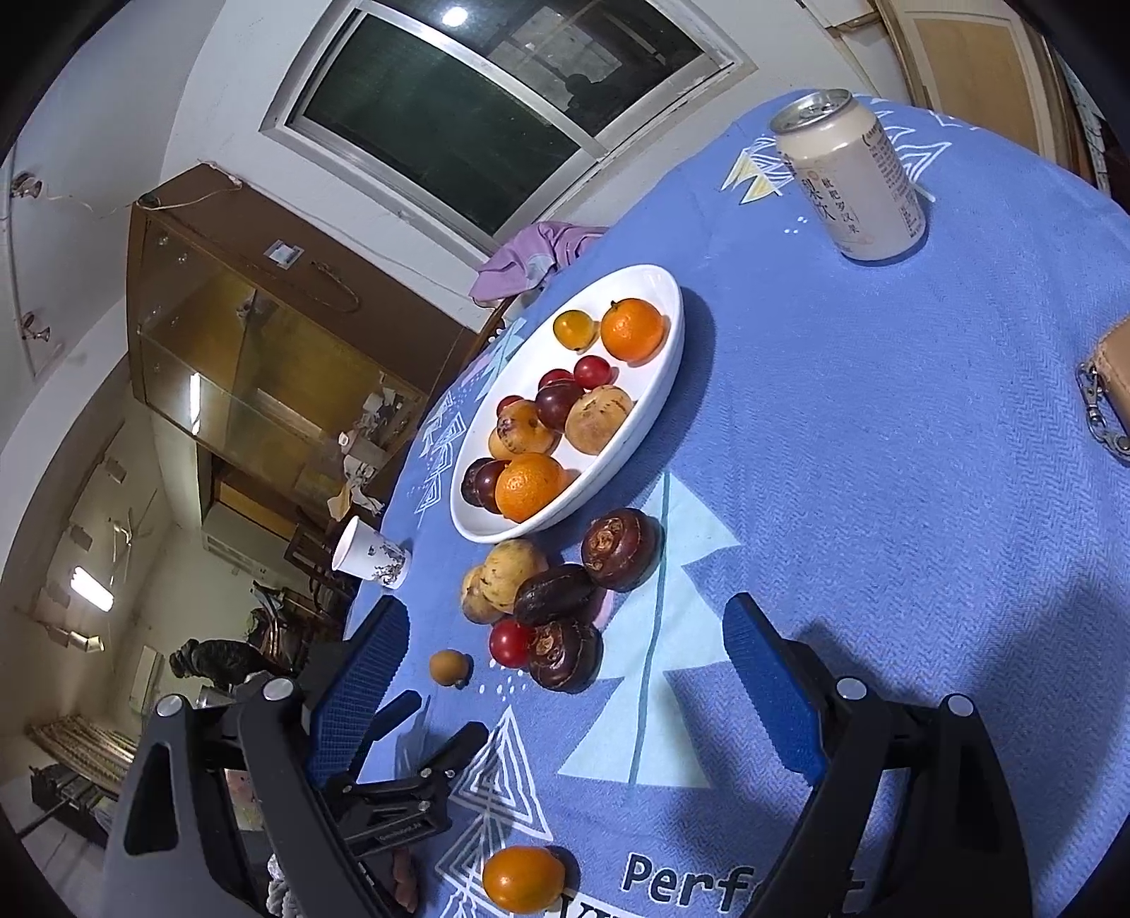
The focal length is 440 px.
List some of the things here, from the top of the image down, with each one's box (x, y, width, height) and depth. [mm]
- brown wooden cabinet: [127, 165, 348, 353]; 1194 mm
- purple cloth: [470, 221, 136, 81]; 1037 mm
- white oval plate: [450, 265, 234, 279]; 289 mm
- orange tangerine: [600, 298, 65, 65]; 280 mm
- red cherry tomato: [573, 355, 40, 35]; 312 mm
- orange tangerine: [495, 453, 71, 70]; 263 mm
- dark brown water chestnut: [460, 457, 32, 50]; 359 mm
- dark brown water chestnut: [475, 460, 34, 54]; 316 mm
- dark brown water chestnut: [581, 508, 77, 84]; 211 mm
- white paper cup: [332, 516, 79, 74]; 463 mm
- dark brown water chestnut: [513, 564, 84, 63]; 218 mm
- red cherry tomato: [489, 616, 46, 52]; 236 mm
- dark brown water chestnut: [528, 619, 73, 72]; 203 mm

